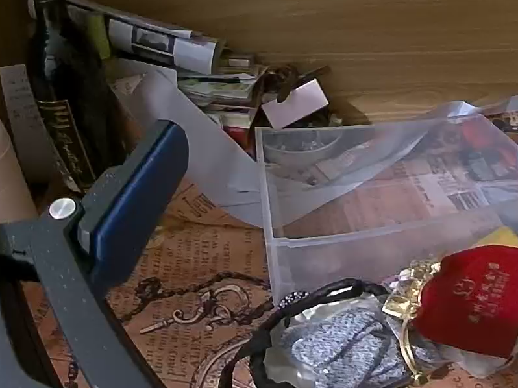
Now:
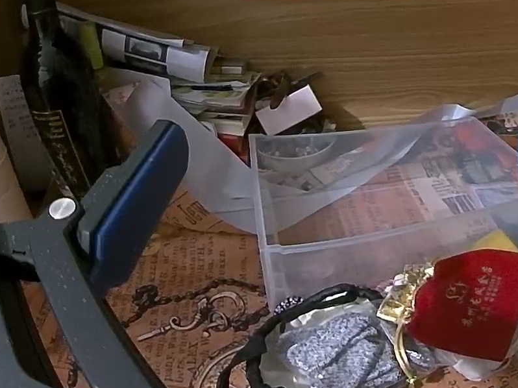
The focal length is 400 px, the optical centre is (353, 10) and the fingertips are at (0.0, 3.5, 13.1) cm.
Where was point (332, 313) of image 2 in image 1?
[337, 307]
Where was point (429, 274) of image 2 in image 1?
[436, 269]
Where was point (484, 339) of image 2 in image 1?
[490, 336]
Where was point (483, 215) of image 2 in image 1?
[487, 212]
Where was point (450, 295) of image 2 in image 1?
[457, 291]
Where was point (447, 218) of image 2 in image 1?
[452, 215]
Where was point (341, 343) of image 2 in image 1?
[347, 338]
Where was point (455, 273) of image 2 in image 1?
[461, 269]
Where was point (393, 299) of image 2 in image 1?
[399, 294]
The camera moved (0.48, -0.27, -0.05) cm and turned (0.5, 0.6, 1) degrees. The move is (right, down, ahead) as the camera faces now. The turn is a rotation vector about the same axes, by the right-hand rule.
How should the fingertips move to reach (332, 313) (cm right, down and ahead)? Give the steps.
In image 1: (337, 307)
Lens distortion: too large to triangulate
Estimated depth ≈ 21.0 cm
Right of the camera ≈ -1.5 cm
Down from the camera ≈ 20.2 cm
Offset = (right, down, depth) - fingertips = (-1.5, 20.2, 21.0) - (0.0, 3.5, 13.1) = (-1.5, 16.7, 7.9) cm
Between the fingers? no
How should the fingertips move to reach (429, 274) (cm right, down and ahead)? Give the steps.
In image 1: (436, 269)
Lens distortion: too large to triangulate
Estimated depth ≈ 22.3 cm
Right of the camera ≈ 5.1 cm
Down from the camera ≈ 17.7 cm
Offset = (right, down, depth) - fingertips = (5.1, 17.7, 22.3) - (0.0, 3.5, 13.1) = (5.1, 14.2, 9.2) cm
Between the fingers? no
